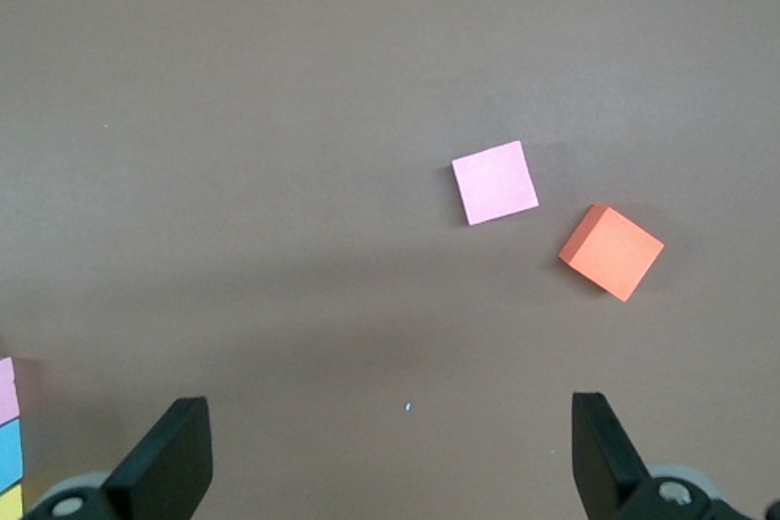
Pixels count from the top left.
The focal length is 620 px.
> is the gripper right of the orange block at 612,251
No.
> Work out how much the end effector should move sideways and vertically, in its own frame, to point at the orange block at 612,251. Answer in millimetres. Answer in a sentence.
Aligning the claw with the orange block at 612,251 in the tool frame takes 172 millimetres right and 44 millimetres down.
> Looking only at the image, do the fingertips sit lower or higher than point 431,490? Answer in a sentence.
In the image, the fingertips appear higher than point 431,490.
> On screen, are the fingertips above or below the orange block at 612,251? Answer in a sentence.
The fingertips appear below the orange block at 612,251 in the 2D image.
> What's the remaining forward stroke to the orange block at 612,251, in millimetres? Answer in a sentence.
The along-axis distance from the fingertips to the orange block at 612,251 works out to 366 millimetres.
